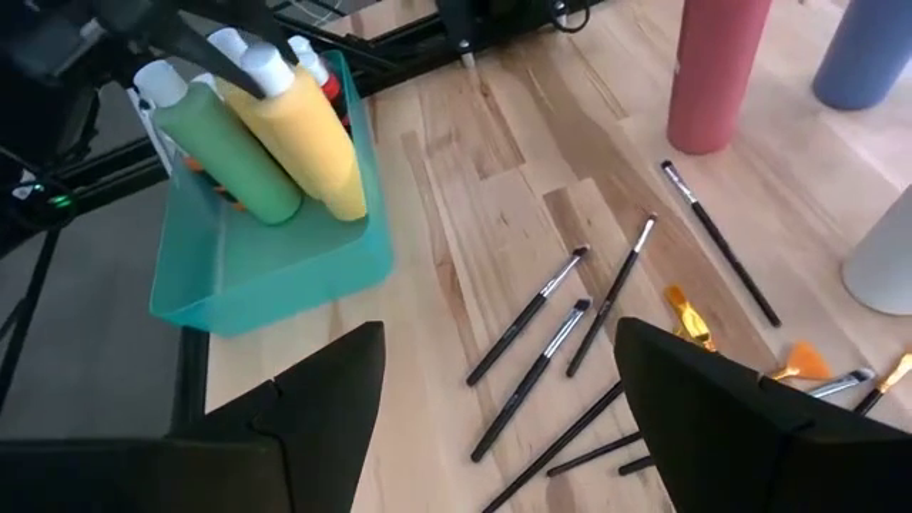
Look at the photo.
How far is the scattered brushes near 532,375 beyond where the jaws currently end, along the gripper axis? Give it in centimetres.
~16.7 centimetres.
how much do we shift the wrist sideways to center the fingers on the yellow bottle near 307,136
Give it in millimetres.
128 millimetres to the left.
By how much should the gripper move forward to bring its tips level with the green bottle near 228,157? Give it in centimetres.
~28.9 centimetres.
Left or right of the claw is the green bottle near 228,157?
Left.
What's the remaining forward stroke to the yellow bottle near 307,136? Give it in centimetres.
~25.4 centimetres.
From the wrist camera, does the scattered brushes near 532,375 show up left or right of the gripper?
Right.
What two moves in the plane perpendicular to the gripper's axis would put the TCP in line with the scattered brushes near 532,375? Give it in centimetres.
3.4 centimetres to the right / 12.9 centimetres down.
